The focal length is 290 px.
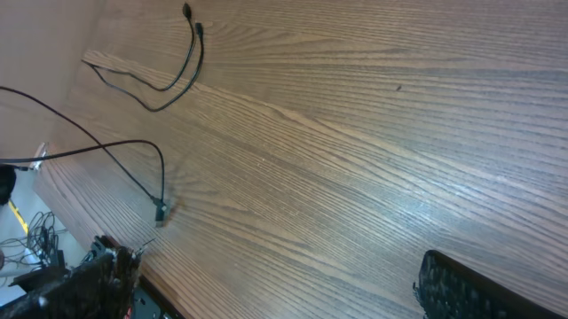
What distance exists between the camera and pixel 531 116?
291mm

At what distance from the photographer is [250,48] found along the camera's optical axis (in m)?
0.498

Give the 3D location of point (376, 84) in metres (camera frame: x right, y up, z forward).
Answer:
(0.125, 0.097, 0.377)

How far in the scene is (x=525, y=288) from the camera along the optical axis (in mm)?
269

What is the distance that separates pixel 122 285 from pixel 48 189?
2.935 ft

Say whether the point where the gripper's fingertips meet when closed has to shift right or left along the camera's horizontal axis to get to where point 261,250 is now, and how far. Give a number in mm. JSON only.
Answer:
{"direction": "left", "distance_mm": 29}

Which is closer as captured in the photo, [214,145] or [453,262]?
[453,262]

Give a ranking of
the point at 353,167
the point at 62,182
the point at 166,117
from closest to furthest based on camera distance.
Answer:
the point at 353,167
the point at 166,117
the point at 62,182

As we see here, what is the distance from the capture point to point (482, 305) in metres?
0.066

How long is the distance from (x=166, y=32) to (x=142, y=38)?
8.5 centimetres

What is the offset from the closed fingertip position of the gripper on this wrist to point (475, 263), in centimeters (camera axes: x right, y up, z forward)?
(19.8, -7.3, 19.6)

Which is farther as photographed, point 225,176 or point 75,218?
point 75,218

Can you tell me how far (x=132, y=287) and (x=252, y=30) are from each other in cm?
49.0

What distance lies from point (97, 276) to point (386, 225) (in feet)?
1.043

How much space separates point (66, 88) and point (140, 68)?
33.1 centimetres

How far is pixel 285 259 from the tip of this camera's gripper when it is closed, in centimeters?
31.7

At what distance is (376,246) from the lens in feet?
1.115

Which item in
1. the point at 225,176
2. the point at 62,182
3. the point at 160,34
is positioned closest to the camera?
the point at 225,176

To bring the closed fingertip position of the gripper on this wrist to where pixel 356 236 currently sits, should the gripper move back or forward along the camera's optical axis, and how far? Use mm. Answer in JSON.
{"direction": "forward", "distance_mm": 259}

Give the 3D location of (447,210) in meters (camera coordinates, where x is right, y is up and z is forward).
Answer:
(0.181, -0.057, 0.311)

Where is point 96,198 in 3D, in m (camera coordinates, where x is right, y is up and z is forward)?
(-0.420, -0.092, 0.647)

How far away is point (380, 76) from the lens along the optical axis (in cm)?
37.6

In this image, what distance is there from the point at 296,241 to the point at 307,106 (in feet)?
0.629

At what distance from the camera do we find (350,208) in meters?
0.363

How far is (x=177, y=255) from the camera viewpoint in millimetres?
493

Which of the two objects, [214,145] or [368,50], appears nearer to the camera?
[368,50]

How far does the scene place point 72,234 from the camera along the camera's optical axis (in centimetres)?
67.0
